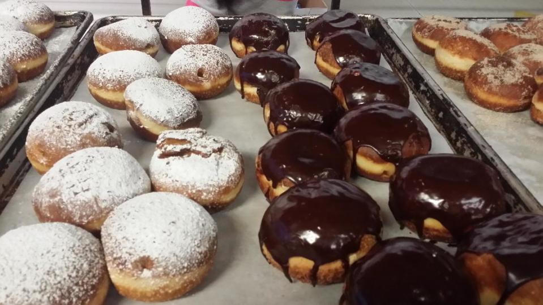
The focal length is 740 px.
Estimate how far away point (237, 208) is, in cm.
62.1
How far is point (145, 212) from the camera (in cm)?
53.5
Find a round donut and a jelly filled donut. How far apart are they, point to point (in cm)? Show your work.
Round donut: at (89, 186), depth ≈ 56.0 cm
Jelly filled donut: at (319, 231), depth ≈ 53.0 cm
Offset in the image plane ≈ 17.6 cm
Depth offset = 56.0 − 53.0 = 3.0 cm
Straight-line distance = √(offset in the image plane² + depth offset²) = √(17.6² + 3.0²) = 17.9 cm
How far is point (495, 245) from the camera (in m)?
0.51
